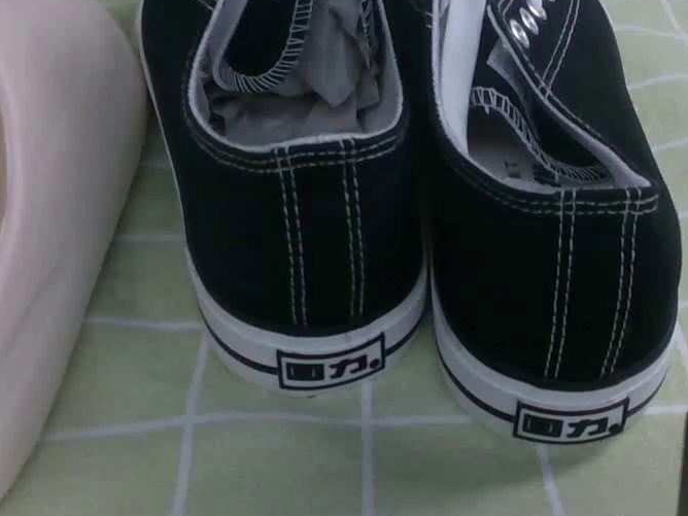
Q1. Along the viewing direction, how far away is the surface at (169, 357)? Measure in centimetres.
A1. 28.4 centimetres

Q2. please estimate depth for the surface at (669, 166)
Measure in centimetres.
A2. 33.8 centimetres

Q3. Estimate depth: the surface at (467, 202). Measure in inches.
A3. 9.0 inches

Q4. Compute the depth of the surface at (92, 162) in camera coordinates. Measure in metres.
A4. 0.306 metres

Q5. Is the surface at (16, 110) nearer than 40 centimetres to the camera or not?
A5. yes

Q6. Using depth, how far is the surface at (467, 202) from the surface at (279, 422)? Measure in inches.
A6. 3.3 inches

